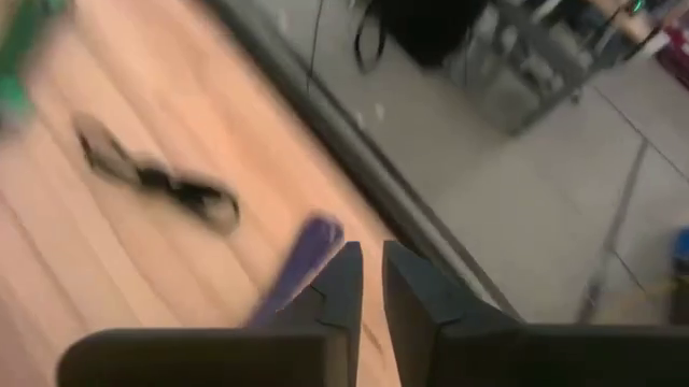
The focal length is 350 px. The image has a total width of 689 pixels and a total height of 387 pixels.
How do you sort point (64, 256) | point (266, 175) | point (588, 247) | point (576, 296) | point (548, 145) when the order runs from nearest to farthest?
point (64, 256)
point (266, 175)
point (576, 296)
point (588, 247)
point (548, 145)

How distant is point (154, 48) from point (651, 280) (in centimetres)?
313.3

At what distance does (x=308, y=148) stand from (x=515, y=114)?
2.454m

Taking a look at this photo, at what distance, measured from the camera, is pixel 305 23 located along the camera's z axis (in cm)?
188.3

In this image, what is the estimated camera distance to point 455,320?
0.061m

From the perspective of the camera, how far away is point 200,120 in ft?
0.871

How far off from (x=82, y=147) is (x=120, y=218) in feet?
0.172

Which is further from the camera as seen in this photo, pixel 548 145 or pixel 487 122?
pixel 548 145

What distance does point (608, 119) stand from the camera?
3181 mm

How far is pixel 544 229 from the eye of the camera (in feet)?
6.778

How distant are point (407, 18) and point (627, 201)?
219.5cm

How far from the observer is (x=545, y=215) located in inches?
84.25

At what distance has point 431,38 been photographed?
7.013 feet

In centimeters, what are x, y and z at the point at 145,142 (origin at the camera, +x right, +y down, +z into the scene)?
(-13.3, -3.6, 23.7)

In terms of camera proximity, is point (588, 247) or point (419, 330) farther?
point (588, 247)

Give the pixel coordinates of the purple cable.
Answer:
(296, 261)

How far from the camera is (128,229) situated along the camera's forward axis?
0.682 ft

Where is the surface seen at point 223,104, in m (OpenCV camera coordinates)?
(-0.096, -0.074, 0.282)
